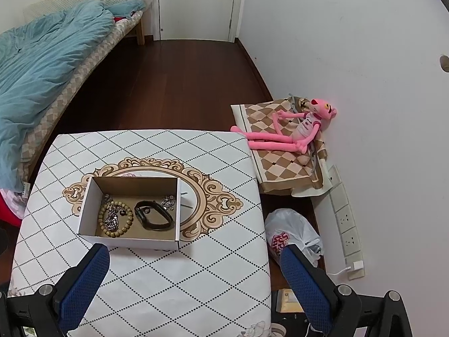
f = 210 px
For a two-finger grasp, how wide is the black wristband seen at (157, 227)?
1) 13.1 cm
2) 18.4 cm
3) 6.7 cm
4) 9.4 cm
3)
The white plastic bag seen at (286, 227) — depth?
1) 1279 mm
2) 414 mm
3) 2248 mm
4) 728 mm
4)
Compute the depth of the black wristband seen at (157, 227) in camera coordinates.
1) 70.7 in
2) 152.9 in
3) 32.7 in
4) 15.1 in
4)
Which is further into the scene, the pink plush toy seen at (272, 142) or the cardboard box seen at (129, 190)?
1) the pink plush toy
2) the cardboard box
1)
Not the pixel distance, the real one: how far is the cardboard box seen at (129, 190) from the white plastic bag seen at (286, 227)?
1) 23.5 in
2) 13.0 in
1)
